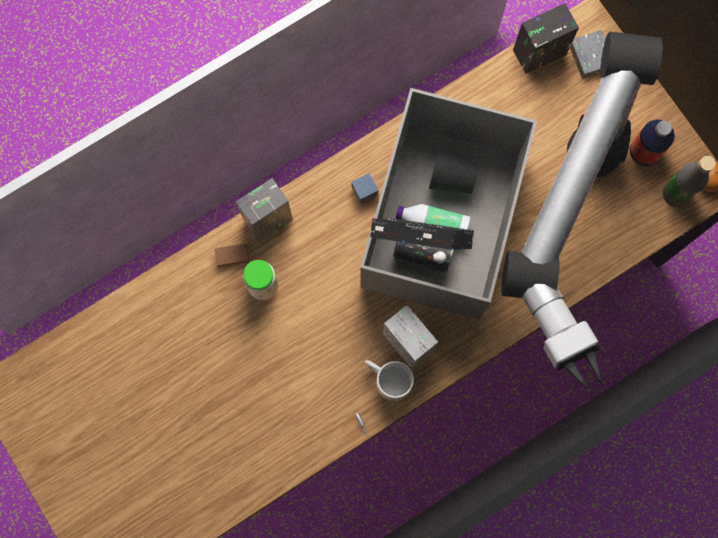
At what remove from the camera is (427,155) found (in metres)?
2.506

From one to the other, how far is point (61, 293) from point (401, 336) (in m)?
1.243

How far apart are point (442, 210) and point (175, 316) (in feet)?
1.985

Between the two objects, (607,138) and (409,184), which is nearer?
(607,138)

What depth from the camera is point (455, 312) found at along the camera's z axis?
7.963 feet

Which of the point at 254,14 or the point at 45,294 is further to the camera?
the point at 254,14

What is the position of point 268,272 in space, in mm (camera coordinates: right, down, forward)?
(-182, 6, 2332)

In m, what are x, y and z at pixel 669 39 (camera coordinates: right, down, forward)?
(0.640, -0.475, 2.384)

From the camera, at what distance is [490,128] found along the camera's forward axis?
2.395 m

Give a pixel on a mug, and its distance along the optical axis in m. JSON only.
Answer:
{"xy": [392, 379], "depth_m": 2.409}

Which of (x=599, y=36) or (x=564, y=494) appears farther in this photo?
(x=564, y=494)

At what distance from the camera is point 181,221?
3197 millimetres

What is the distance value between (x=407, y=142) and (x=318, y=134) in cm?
74.7

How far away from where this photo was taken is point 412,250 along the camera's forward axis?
7.874ft

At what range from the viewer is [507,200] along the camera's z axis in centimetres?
247.0

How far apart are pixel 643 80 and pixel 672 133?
0.776 feet

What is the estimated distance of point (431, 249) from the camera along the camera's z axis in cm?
239.7

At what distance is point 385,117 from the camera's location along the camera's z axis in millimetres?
3320
